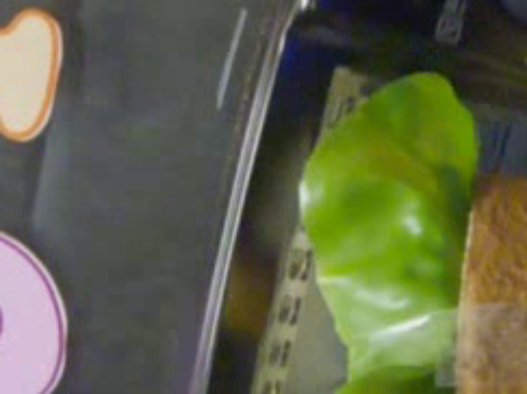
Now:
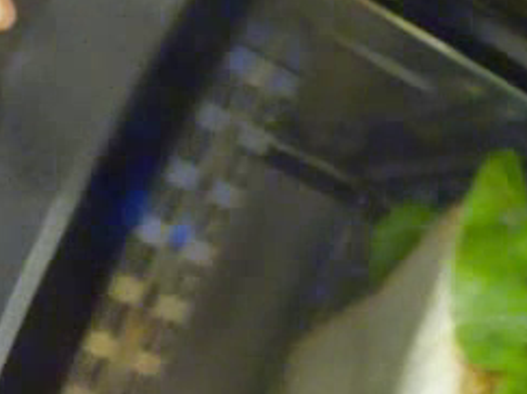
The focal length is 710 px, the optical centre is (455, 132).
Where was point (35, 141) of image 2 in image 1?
[129, 68]
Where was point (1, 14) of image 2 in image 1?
out of view
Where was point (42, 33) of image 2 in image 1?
out of view
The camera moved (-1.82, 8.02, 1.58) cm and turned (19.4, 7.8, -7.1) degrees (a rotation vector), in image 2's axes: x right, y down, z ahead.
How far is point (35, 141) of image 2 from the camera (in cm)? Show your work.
Same point in image 1: (129, 68)
Lens distortion: too large to triangulate
Depth ≈ 52.3 cm
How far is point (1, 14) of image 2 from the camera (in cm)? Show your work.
Same point in image 1: out of view, so can't triangulate
Depth ≈ 51.2 cm
